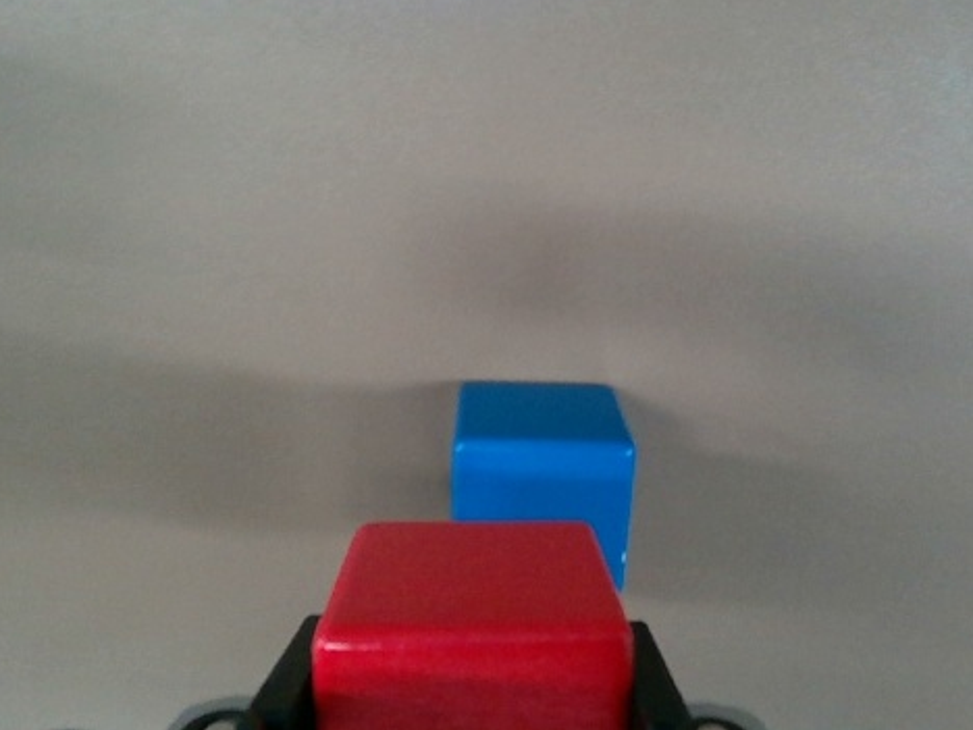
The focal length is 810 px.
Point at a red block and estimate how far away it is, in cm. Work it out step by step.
Location: (475, 645)
Edges: (314, 693), (628, 693)
Apparent span = 628 - 314 = 314 px
Physical span ~ 5.0 cm
Distance = focal length * physical span / apparent span = 810 * 5.0 / 314 = 12.9 cm
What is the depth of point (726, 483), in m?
0.272
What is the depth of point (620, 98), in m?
0.231
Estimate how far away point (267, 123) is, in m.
0.227
